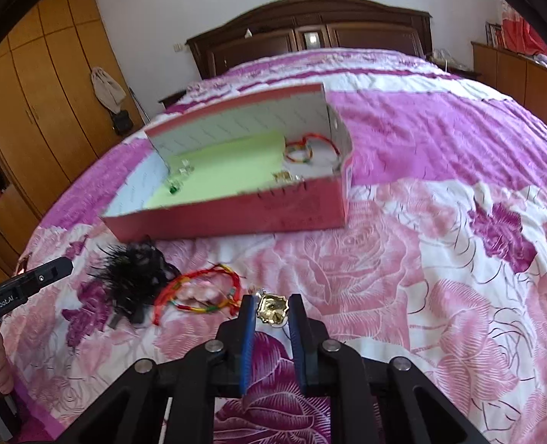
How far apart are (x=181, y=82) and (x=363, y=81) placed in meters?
1.960

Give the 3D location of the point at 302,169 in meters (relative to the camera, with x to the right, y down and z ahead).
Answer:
(0.033, -0.059, 0.257)

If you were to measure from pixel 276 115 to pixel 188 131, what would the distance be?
13.1 cm

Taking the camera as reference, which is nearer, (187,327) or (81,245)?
(187,327)

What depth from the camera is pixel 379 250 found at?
0.155 meters

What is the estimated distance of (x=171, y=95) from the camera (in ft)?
5.412

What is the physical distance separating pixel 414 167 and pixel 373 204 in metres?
0.079

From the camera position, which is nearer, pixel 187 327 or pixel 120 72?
pixel 187 327

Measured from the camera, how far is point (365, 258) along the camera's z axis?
6.06 inches

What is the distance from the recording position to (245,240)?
0.200 m

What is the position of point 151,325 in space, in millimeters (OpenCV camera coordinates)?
(-95, 79, 151)

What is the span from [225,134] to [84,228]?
0.300 meters

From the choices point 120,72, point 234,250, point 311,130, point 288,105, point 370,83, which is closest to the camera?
point 234,250

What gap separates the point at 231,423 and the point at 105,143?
2419 mm

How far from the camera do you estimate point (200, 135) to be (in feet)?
1.032

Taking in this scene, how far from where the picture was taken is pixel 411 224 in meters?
0.165

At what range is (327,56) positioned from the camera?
3.542ft

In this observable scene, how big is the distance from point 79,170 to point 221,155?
6.512 feet

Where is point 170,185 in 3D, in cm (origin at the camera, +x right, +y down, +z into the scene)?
(-15.3, -5.6, 32.2)

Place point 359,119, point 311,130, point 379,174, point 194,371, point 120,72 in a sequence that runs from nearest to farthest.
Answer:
1. point 194,371
2. point 379,174
3. point 311,130
4. point 359,119
5. point 120,72

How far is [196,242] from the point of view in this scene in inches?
8.62

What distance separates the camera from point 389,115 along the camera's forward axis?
1.052ft

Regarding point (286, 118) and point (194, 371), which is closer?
point (194, 371)
